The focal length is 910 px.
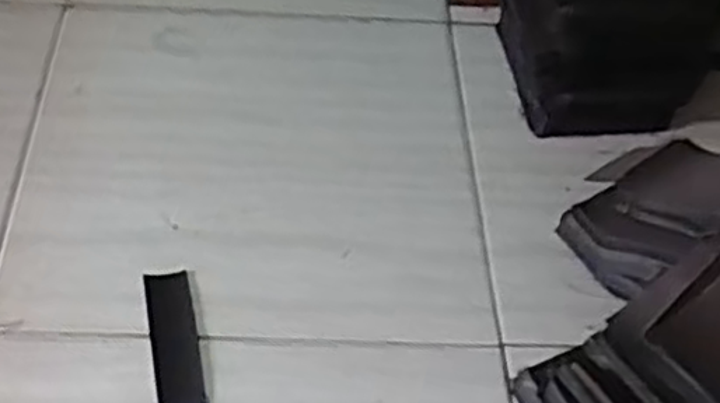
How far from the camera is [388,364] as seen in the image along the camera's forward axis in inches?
27.37

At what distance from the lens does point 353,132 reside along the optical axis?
2.754 feet

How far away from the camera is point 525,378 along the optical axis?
66.4 centimetres

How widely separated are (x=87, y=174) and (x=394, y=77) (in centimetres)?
30.8

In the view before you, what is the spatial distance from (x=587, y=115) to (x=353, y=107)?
0.708 feet

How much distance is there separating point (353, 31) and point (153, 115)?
0.24 meters

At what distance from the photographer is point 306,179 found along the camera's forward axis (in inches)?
31.58

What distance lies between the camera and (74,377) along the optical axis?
2.146ft

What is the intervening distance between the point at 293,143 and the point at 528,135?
0.727 feet

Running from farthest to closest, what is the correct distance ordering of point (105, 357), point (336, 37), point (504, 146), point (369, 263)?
point (336, 37)
point (504, 146)
point (369, 263)
point (105, 357)

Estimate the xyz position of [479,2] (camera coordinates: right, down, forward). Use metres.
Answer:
(0.127, -0.212, 0.975)

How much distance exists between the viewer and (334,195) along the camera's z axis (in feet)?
2.61

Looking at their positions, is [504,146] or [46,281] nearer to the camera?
[46,281]

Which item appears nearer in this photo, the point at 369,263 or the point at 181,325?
the point at 181,325

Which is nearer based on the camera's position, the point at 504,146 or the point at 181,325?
the point at 181,325

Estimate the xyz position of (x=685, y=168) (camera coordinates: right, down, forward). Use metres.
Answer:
(0.244, -0.025, 0.697)

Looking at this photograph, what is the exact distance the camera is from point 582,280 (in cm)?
75.4

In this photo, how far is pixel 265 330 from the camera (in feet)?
2.28

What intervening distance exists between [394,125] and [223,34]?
0.20m

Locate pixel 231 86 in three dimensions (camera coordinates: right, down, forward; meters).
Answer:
(-0.124, -0.112, 0.881)

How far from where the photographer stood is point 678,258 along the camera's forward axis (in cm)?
66.0

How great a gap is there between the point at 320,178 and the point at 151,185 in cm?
14.6

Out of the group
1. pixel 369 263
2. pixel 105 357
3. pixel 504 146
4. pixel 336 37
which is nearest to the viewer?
pixel 105 357
